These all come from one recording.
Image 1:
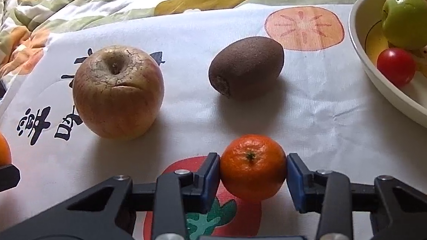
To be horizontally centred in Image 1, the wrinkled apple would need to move right.
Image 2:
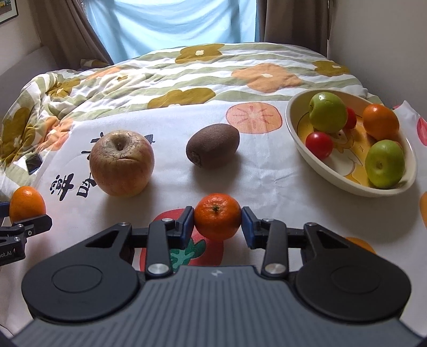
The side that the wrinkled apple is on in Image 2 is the left.
